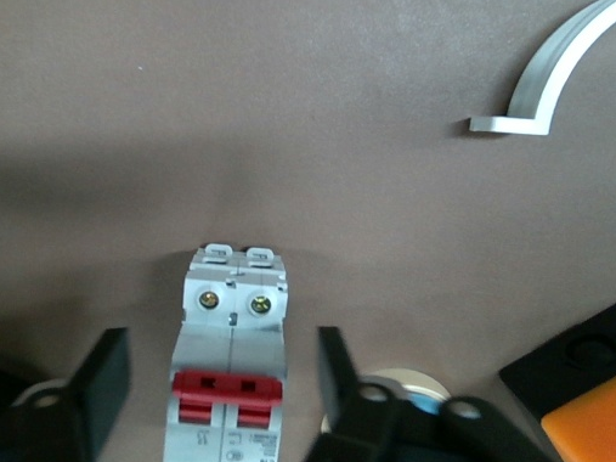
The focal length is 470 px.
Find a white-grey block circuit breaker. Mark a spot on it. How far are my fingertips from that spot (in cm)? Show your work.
Where the fingertips would meet: at (222, 347), depth ≈ 16.4 cm
White-grey block circuit breaker: at (224, 410), depth ≈ 13.8 cm
Ahead = object depth − fingertip depth = 13.8 − 16.4 = -2.6 cm
Right of the fingertips ≈ 0.2 cm
Down from the fingertips ≈ 0.9 cm
Straight-line distance = √(ahead² + right² + down²) = √((-2.6)² + 0.2² + 0.9²) = 2.8 cm
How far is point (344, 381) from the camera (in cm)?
12.0
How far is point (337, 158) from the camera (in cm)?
19.5
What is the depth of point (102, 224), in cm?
20.0
